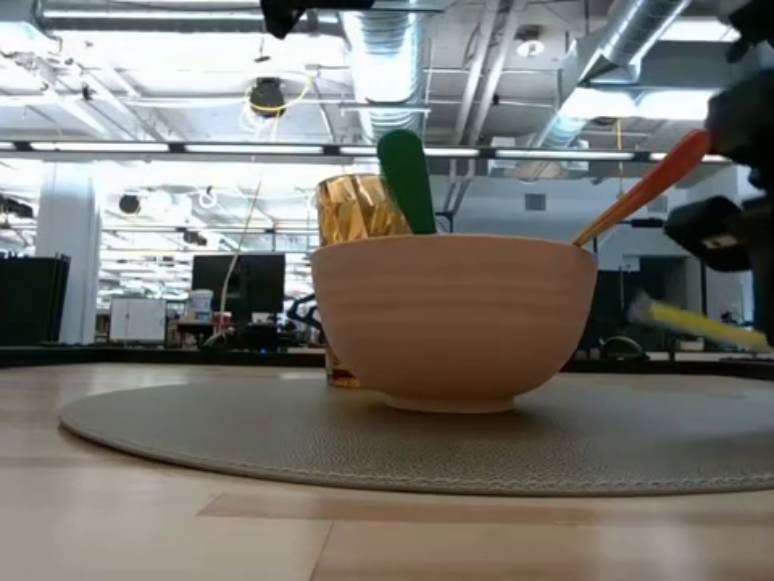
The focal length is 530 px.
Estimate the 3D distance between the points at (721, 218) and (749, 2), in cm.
12.9
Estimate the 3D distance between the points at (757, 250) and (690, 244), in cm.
7.2
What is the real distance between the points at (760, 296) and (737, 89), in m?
0.110
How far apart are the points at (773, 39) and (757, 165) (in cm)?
7.0
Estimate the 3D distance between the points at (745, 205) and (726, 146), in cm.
5.0
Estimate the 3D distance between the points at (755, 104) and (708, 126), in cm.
2.9
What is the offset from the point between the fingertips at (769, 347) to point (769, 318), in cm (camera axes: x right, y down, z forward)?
0.2, -1.5, 0.3
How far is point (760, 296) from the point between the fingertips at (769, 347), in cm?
2.9
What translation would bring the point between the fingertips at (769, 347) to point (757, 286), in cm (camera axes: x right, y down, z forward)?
0.4, -3.2, 1.5
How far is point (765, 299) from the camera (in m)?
0.281
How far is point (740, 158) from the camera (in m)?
0.299
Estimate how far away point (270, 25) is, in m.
0.461
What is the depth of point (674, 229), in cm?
35.8
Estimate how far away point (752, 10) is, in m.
0.286
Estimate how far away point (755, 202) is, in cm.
30.9
